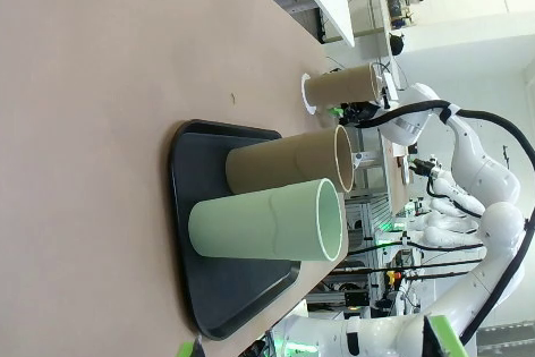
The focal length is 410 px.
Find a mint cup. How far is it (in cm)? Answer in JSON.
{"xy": [289, 222], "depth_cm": 38.6}
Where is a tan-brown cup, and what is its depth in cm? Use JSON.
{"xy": [312, 155], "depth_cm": 48.1}
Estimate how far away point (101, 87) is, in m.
0.329
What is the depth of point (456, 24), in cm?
420.6
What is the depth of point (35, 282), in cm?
24.1
